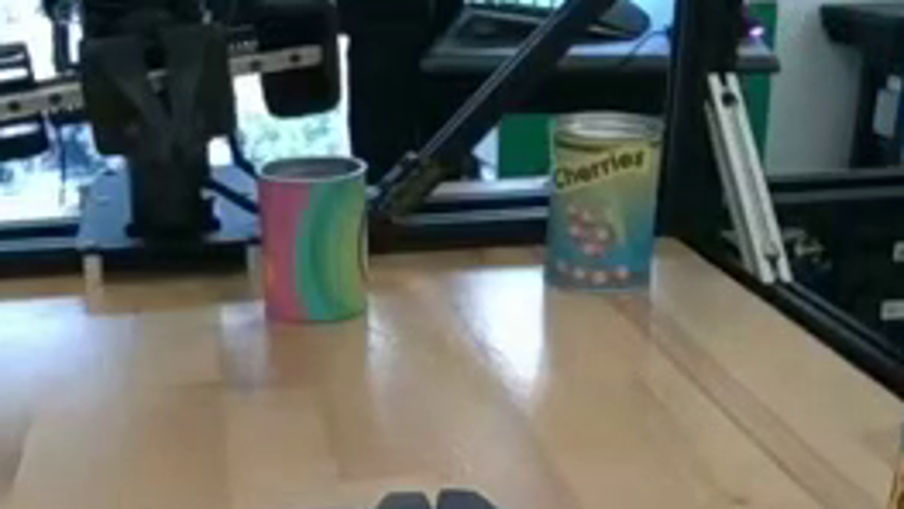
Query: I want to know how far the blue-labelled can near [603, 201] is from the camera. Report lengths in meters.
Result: Approx. 0.669 m
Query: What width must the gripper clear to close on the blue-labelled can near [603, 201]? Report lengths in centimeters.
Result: Approx. 6.2 cm
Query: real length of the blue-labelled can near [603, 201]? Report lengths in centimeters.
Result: Approx. 10.4 cm
